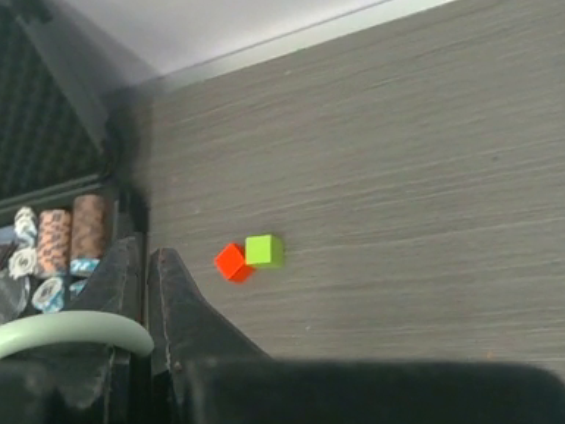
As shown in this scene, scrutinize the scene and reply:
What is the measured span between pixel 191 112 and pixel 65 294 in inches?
9.27

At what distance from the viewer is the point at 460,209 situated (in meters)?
0.524

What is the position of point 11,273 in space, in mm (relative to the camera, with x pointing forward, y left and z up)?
(665, 299, -70)

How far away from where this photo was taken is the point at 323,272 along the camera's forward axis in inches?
22.15

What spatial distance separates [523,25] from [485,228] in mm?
167

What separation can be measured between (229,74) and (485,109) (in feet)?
0.851

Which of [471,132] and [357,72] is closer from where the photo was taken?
[471,132]

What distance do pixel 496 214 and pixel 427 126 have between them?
93 millimetres

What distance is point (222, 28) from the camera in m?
0.644

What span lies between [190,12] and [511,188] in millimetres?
331

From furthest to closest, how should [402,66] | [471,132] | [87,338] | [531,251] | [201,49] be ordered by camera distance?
[201,49] → [402,66] → [471,132] → [531,251] → [87,338]

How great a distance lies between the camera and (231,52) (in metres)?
0.678

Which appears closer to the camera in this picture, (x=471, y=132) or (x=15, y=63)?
(x=471, y=132)

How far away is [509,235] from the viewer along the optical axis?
50.3 cm

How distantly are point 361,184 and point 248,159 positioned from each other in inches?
4.76

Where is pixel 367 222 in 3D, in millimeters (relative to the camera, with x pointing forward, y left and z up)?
(556, -68, -8)

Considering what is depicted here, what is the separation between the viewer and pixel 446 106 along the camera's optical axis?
0.552 meters

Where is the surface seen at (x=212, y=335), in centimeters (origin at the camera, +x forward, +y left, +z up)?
(9.0, 1.0, -1.7)

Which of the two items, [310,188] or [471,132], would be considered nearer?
[471,132]

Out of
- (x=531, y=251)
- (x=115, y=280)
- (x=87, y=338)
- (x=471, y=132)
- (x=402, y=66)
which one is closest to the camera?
(x=87, y=338)

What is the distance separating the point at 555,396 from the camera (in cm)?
3.8

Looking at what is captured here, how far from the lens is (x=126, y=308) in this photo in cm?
10.0

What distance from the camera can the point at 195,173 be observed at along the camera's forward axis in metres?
0.656
